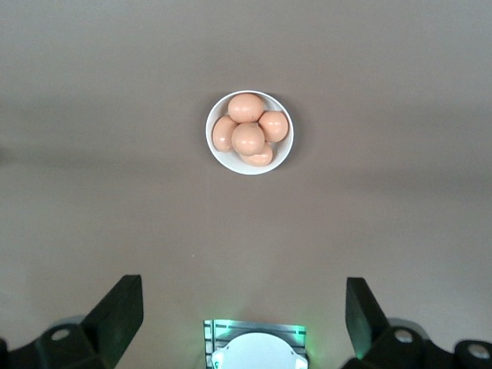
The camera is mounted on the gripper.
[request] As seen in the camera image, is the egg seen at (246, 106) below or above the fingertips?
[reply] In the camera image, the egg seen at (246, 106) is above the fingertips.
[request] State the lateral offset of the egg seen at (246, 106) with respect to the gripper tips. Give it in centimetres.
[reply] From here, 1.7 cm left.
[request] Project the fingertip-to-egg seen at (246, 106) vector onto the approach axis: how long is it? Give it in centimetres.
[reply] 30.6 cm from the fingertips.
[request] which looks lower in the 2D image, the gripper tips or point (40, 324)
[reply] In the 2D image, point (40, 324) appears lower than the gripper tips.
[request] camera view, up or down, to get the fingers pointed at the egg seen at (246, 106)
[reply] Up, in its own frame.
